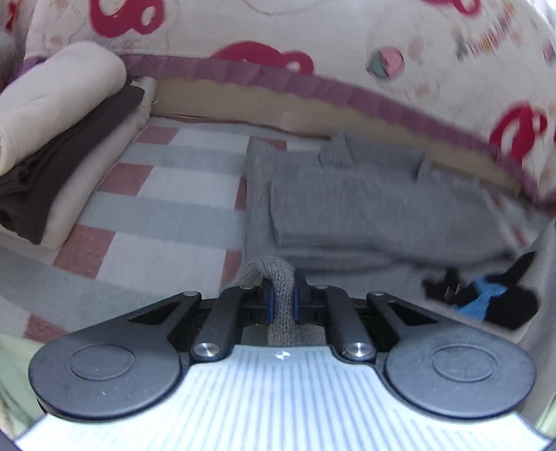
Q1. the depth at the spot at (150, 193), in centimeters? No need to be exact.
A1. Approx. 32 cm

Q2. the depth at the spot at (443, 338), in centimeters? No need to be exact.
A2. Approx. 6 cm

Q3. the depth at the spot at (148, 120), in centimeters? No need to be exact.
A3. Approx. 45 cm

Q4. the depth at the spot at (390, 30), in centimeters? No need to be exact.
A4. Approx. 35 cm

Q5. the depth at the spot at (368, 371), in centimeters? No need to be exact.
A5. Approx. 5 cm

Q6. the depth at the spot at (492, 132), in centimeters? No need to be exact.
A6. Approx. 46 cm

